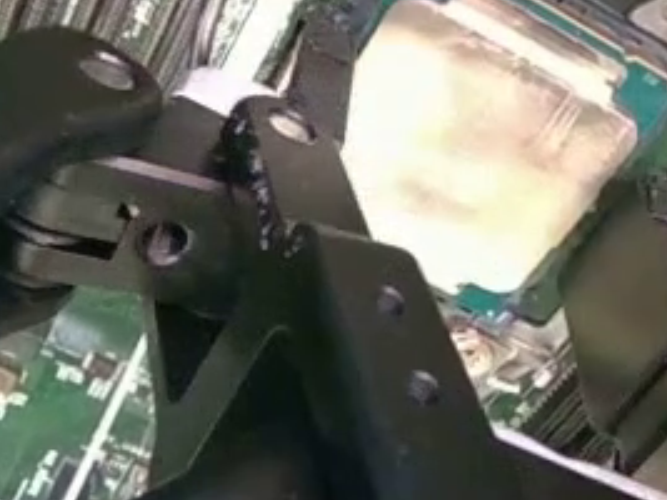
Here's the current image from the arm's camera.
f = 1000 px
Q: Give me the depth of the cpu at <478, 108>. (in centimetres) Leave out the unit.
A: 14.5
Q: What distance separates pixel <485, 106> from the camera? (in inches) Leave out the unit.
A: 5.7
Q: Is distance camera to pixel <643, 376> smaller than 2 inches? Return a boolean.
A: false
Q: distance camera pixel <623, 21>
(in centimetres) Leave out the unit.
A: 14.1
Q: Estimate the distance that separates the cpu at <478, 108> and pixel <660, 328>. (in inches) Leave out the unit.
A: 1.7
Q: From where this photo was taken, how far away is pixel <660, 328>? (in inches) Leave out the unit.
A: 4.8
